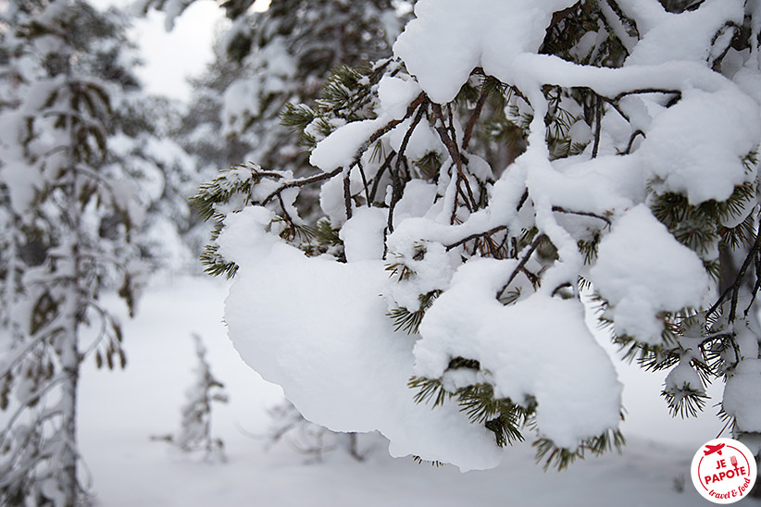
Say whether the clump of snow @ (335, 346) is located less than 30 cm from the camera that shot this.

no

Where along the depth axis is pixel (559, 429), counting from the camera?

53.9 cm

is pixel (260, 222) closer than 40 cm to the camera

no

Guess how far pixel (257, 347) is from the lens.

74.0 cm

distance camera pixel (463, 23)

74.2 cm

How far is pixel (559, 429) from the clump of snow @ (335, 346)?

29.0 cm

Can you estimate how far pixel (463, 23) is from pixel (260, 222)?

40.0 cm

